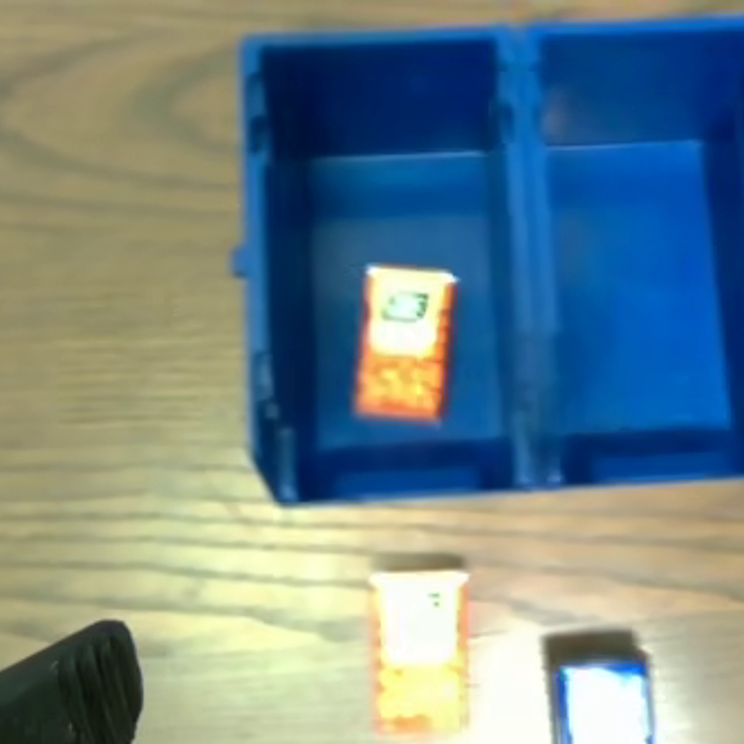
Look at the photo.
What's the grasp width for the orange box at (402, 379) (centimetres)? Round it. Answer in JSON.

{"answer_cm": 3}

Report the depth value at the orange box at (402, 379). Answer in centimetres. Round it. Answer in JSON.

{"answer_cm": 30}

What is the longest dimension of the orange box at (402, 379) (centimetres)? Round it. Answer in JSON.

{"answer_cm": 6}

